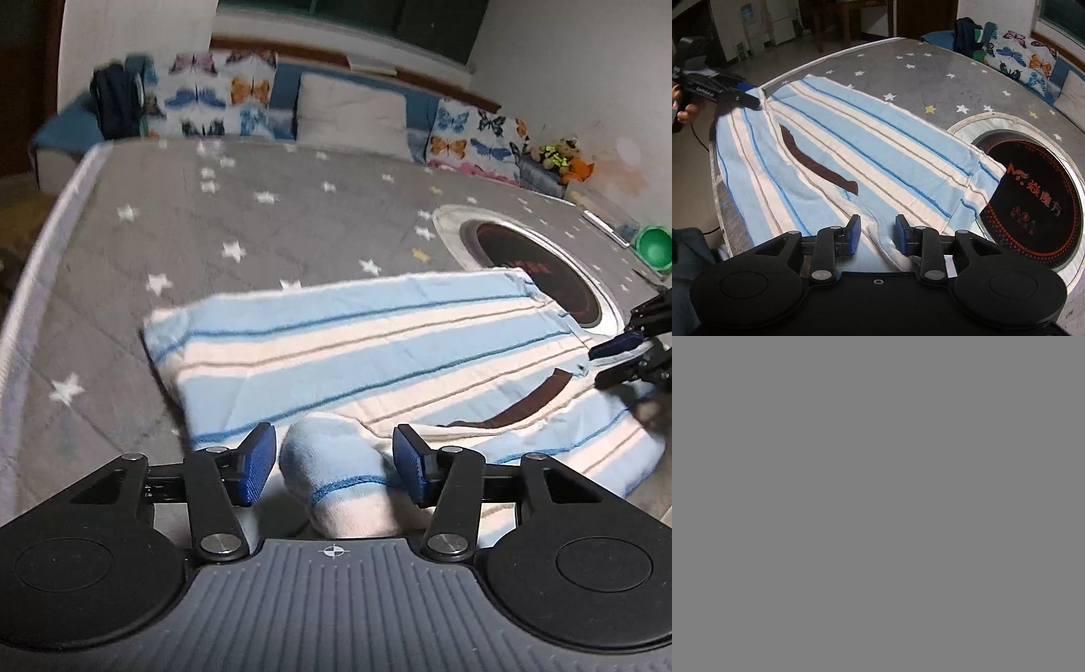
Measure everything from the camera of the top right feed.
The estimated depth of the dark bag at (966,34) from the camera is 96.4 cm.
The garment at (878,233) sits 15.4 cm from the camera.
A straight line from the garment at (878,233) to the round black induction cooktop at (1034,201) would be 21.4 cm long.
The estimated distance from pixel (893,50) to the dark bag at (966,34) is 92.9 cm.
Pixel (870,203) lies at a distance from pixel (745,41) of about 490.7 cm.
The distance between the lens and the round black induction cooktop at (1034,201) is 19.6 cm.
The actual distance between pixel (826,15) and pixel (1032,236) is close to 435.0 cm.
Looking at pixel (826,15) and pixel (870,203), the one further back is pixel (826,15).
